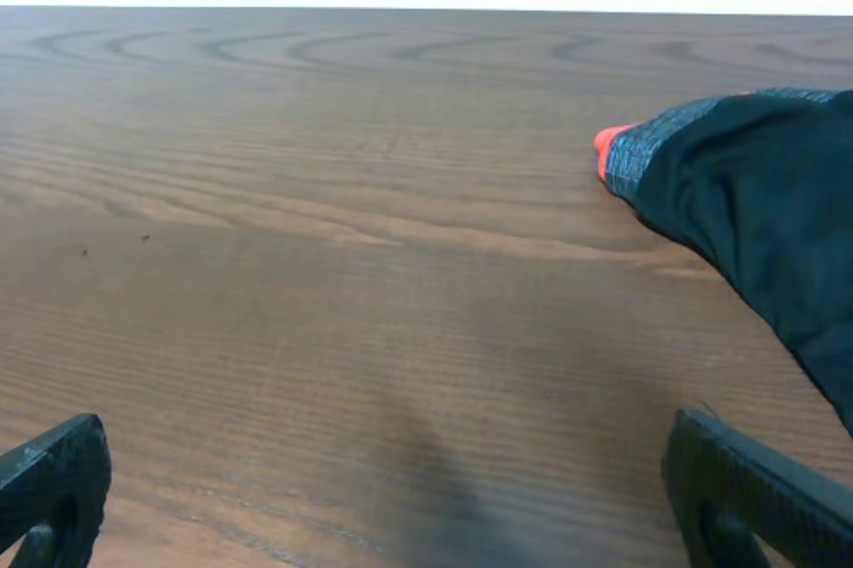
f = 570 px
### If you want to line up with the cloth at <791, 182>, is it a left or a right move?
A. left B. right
B.

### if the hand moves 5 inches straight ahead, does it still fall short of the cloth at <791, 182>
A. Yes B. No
A.

